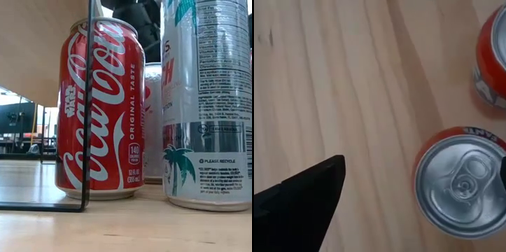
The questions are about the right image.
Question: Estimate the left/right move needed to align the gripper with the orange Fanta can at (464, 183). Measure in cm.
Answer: Best guess: 2.1 cm to the right.

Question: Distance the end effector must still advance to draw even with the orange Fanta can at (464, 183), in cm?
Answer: 0.5 cm in the pointing direction.

